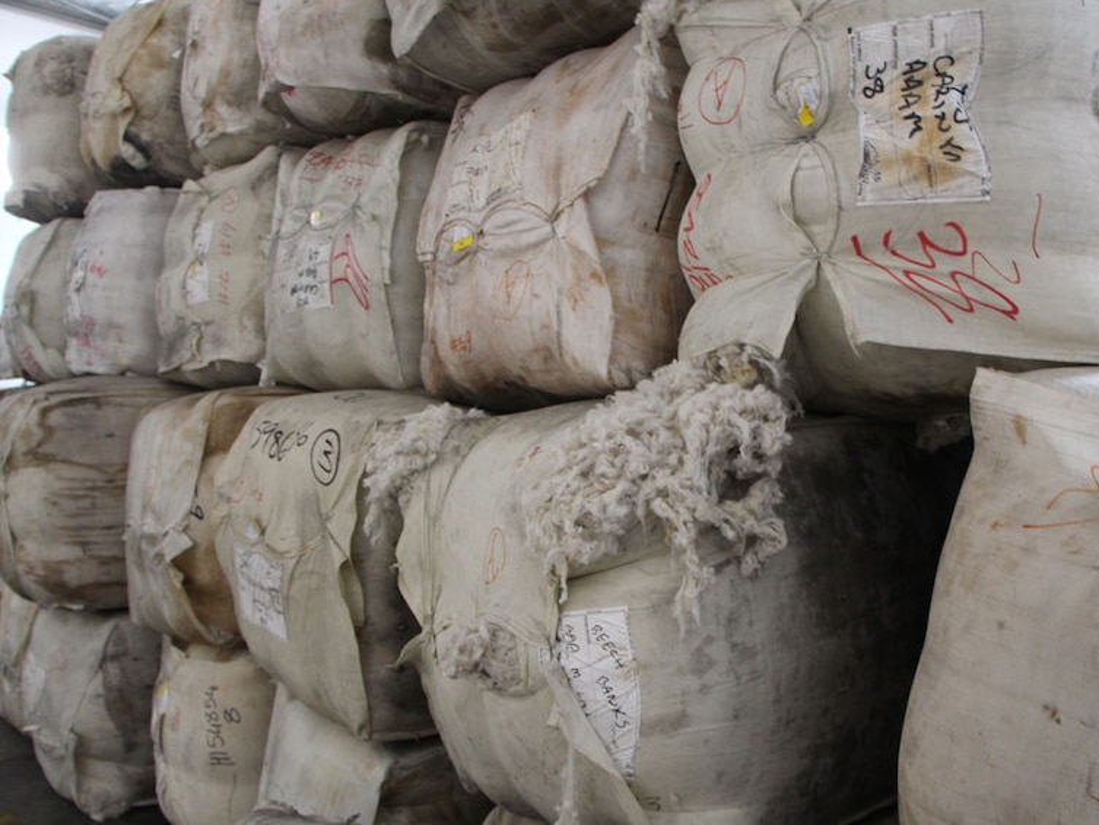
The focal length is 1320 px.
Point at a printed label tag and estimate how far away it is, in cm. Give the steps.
Pixel: (920, 110)
Opposite edges: (917, 19), (923, 200)
Apparent size = sqrt((923 - 917)^2 + (200 - 19)^2) = 181 px
Real size: about 29.7 cm
Distance = focal length * real size / apparent size = 1320 * 29.7 / 181 = 216.6 cm
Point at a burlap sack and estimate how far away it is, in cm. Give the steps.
Pixel: (553, 238)
Opposite edges: (513, 408), (603, 48)
Apparent size = sqrt((603 - 513)^2 + (408 - 48)^2) = 371 px
Real size: about 78.0 cm
Distance = focal length * real size / apparent size = 1320 * 78.0 / 371 = 277.5 cm
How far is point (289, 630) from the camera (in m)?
3.274
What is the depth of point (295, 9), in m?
3.457
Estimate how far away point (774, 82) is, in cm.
234.3
